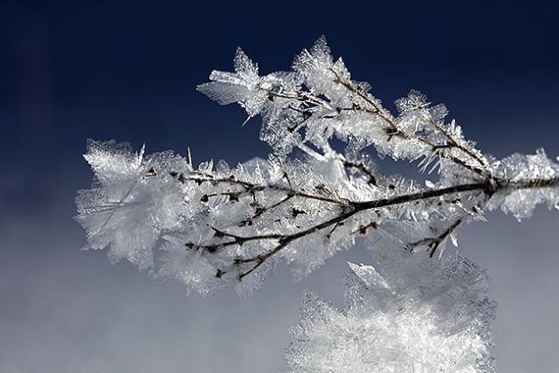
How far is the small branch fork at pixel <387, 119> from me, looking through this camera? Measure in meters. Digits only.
0.208
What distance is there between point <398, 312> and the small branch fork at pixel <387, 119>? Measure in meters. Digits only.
0.047
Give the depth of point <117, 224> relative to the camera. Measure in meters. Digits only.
0.194
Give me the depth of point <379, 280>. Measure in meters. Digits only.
0.219
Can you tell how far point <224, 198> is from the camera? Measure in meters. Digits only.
0.206
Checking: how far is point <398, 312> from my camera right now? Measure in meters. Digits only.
0.213
